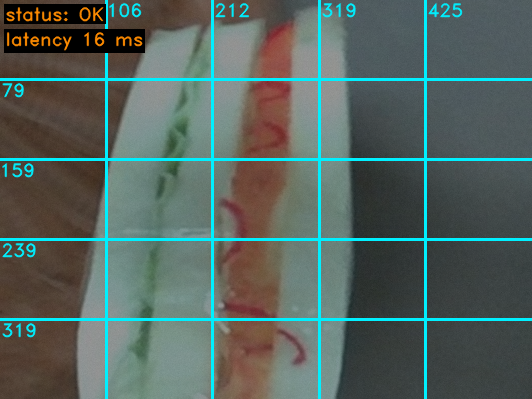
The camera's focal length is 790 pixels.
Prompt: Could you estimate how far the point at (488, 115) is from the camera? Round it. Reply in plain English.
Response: The distance from the camera to the point at (488, 115) is 0.30 m.

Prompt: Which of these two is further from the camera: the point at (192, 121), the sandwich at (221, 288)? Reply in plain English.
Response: Of the point at (192, 121) and the sandwich at (221, 288), the one farther from the camera is the point at (192, 121).

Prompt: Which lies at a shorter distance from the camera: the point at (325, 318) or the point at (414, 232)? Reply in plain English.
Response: For the point at (325, 318) versus the point at (414, 232), closer to the camera is the point at (325, 318).

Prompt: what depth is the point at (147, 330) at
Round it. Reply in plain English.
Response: In camera coordinates, the point at (147, 330) has a depth of 0.14 m.

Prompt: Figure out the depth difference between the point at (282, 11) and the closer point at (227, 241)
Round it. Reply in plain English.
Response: In this image, the point at (282, 11) is behind the point at (227, 241) by roughly 0.15 m.

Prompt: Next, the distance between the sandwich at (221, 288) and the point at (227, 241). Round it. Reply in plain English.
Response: Going straight from the sandwich at (221, 288) to the point at (227, 241) covers 0.01 m.

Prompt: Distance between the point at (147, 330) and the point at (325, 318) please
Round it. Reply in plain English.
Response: The straight-line distance between the point at (147, 330) and the point at (325, 318) is 0.03 m.

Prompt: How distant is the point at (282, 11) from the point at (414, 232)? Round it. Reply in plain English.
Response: The segment joining the point at (414, 232) and the point at (282, 11) has a length of 0.10 m.

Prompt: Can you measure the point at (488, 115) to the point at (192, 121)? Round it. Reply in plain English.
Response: Measured in 3D, the distance from the point at (488, 115) to the point at (192, 121) is 0.16 m.

